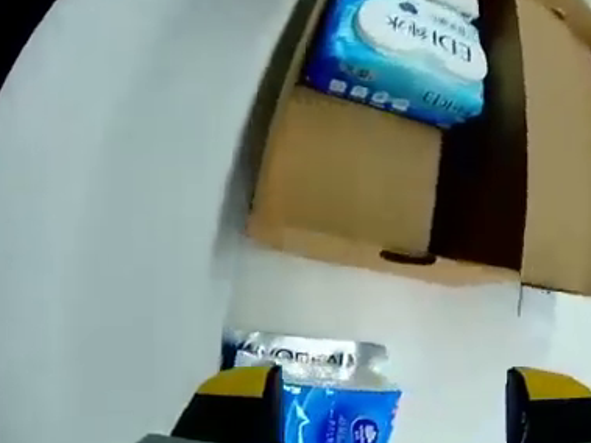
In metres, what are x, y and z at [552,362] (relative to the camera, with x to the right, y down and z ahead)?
(0.264, 0.157, 0.248)

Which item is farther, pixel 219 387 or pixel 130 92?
pixel 130 92

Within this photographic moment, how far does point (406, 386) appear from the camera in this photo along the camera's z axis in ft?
0.750

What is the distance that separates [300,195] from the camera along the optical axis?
0.239 meters

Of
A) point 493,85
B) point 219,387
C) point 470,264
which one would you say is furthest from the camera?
point 493,85

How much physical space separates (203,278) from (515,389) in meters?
0.198

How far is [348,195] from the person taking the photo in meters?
0.244

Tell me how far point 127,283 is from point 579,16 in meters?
0.488

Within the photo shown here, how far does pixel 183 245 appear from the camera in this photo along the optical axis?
0.225m

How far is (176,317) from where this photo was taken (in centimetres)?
21.7

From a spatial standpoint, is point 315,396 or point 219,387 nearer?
point 219,387

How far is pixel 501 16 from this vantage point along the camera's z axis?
0.211m

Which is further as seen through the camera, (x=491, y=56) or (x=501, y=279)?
(x=491, y=56)

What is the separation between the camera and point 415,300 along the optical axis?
0.240 meters

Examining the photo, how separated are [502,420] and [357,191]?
0.265 metres

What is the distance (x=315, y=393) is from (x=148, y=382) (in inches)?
5.25

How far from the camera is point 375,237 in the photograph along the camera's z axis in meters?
0.241

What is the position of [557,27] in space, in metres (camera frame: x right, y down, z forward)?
(0.248, -0.205, 0.210)

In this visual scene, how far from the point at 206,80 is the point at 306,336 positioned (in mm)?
212

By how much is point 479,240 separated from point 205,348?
0.208 m

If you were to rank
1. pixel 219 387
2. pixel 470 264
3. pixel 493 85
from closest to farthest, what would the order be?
pixel 219 387, pixel 470 264, pixel 493 85

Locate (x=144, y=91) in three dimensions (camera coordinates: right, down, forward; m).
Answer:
(-0.131, -0.104, 0.238)

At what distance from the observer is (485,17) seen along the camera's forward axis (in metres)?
0.230
